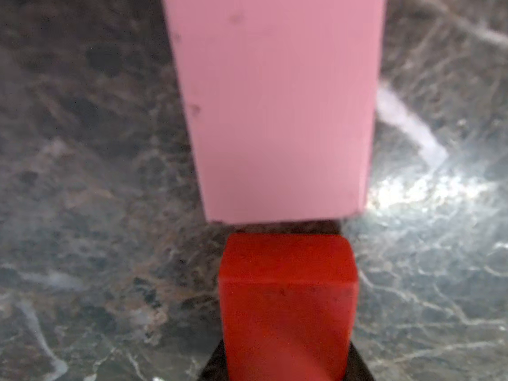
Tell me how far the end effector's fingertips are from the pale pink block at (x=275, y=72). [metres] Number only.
0.083
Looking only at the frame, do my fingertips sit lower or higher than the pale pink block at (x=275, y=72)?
lower
